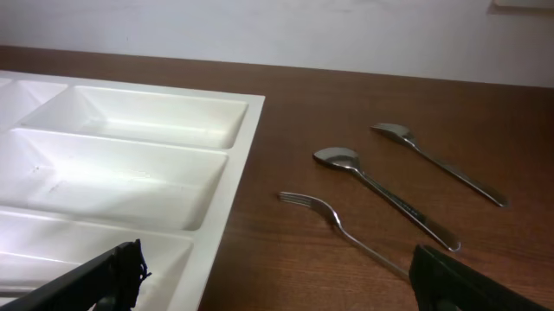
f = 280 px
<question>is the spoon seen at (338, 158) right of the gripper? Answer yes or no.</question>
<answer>Yes.</answer>
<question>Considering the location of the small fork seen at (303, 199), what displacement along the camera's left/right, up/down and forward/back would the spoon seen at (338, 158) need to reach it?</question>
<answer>Left: 4.8 cm, down: 4.5 cm and back: 4.1 cm.</answer>
